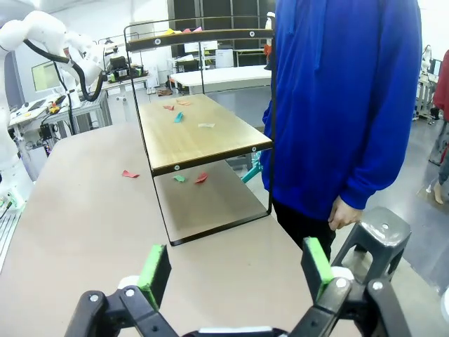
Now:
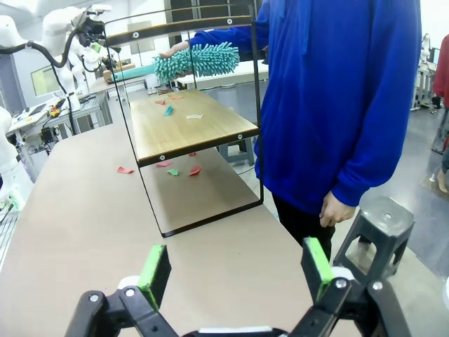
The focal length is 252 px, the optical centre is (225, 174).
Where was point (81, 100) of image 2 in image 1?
[81, 98]
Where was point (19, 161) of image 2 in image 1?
[20, 158]
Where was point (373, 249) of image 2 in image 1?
[369, 258]
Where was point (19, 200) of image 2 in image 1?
[18, 198]
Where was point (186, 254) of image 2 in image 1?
[195, 263]
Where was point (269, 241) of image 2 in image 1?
[278, 253]
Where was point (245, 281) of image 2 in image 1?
[255, 292]
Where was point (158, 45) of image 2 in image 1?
hidden
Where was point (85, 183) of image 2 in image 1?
[88, 185]
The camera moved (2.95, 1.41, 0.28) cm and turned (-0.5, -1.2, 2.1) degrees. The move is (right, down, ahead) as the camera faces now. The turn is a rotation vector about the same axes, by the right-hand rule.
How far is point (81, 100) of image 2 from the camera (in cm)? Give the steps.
In image 1: (81, 98)
Lens distortion: too large to triangulate
Estimated depth: about 230.6 cm
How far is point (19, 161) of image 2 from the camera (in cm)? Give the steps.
In image 1: (20, 158)
Lens distortion: too large to triangulate
Estimated depth: about 76.6 cm
